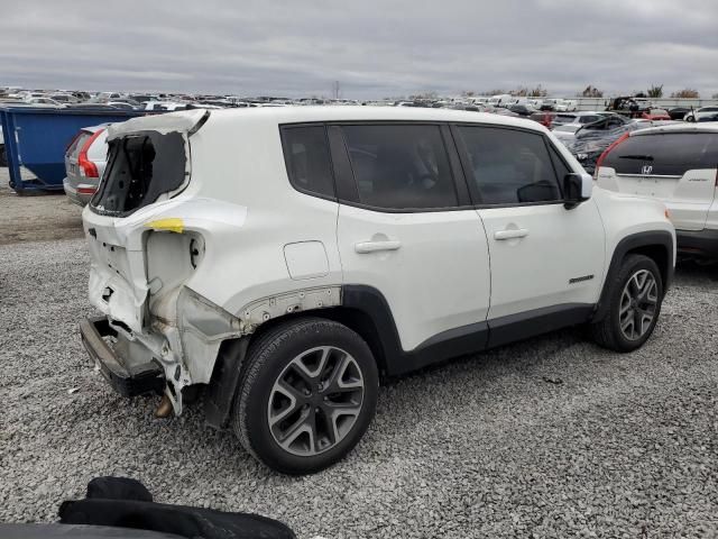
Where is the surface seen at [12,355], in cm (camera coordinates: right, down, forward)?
(-260, 65, 440)

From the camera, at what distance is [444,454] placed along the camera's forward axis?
3.13 metres

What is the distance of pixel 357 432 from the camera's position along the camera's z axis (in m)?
3.05

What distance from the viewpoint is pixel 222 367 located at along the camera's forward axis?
2.72 meters

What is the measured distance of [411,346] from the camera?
322 centimetres

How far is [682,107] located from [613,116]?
22.8 metres

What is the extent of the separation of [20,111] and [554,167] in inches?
472

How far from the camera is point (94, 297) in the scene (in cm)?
333

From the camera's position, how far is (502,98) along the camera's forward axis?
53.9 metres

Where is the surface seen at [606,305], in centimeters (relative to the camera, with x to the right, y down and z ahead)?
(179, 26, 424)

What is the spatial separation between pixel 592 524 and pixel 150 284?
2266 mm

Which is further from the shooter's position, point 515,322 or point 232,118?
point 515,322

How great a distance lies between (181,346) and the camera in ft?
8.78

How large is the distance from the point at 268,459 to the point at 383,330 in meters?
0.85

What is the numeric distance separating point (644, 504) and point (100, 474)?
265 cm

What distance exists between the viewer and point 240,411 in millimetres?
2686

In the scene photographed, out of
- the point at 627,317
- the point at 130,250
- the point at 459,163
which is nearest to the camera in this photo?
the point at 130,250

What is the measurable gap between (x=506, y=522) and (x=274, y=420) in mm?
1145

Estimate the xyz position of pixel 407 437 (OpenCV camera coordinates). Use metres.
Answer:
(0.27, 0.94, 3.30)

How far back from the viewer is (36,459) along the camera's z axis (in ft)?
10.2

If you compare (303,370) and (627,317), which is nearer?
(303,370)

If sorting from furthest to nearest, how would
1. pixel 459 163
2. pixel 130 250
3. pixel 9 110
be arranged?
1. pixel 9 110
2. pixel 459 163
3. pixel 130 250

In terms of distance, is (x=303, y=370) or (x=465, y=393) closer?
(x=303, y=370)
